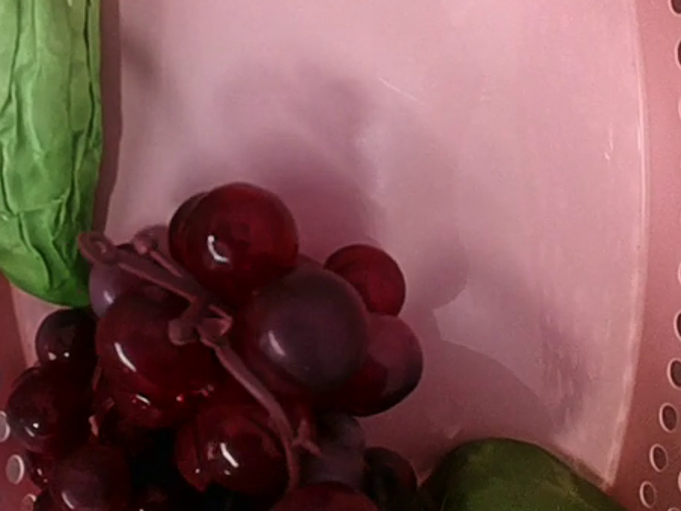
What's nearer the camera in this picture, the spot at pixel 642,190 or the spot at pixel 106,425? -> The spot at pixel 106,425 is closest.
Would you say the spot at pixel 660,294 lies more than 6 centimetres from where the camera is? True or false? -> True.
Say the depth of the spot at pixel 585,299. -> It's 14.1 centimetres away.
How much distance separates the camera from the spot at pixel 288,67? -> That's 12.3 centimetres.
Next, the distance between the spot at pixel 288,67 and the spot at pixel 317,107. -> About 1.3 centimetres apart.
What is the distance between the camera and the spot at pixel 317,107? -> It's about 12.6 centimetres away.
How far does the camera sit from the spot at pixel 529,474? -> Close to 12.5 centimetres.
